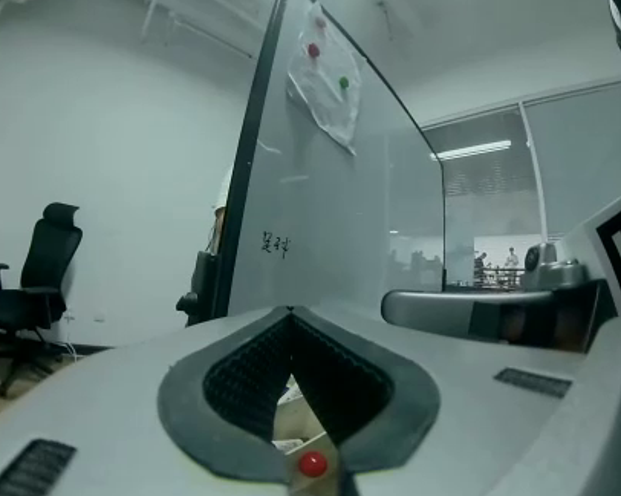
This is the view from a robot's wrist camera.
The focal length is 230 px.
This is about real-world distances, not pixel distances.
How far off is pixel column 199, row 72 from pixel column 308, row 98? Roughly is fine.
Looks like 2.4 meters.
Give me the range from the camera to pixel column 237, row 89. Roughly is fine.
It's 2.1 meters away.
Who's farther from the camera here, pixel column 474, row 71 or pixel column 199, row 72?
pixel column 199, row 72
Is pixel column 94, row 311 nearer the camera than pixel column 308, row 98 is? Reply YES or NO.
NO
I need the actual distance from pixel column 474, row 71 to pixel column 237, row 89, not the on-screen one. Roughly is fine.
Around 2.5 meters.
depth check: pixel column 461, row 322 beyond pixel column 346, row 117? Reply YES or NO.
NO
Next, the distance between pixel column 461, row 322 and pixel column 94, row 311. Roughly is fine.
I get 2.3 meters.
